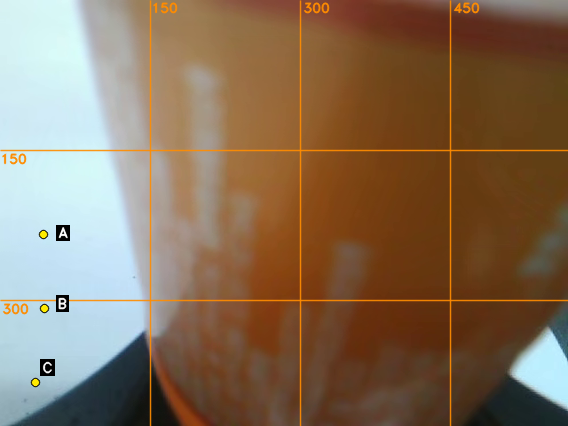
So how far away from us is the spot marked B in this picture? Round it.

18 centimeters.

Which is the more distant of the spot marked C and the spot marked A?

The spot marked A.

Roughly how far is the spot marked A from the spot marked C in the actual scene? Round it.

7 centimeters.

